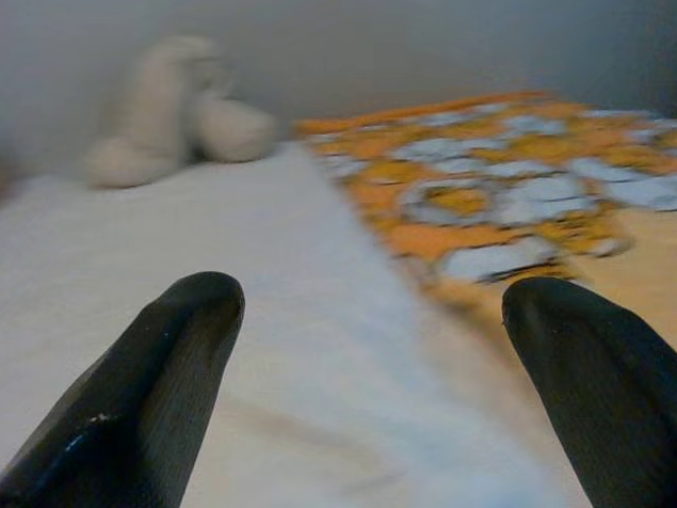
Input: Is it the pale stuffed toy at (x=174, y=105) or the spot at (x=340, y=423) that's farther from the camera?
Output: The pale stuffed toy at (x=174, y=105)
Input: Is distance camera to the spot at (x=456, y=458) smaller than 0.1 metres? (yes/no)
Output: No
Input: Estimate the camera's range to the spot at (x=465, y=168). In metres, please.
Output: 0.833 metres
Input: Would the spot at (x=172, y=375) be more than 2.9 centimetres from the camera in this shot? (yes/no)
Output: Yes
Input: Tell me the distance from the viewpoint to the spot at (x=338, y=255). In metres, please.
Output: 0.612 metres
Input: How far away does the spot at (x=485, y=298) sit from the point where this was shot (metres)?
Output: 0.451 metres
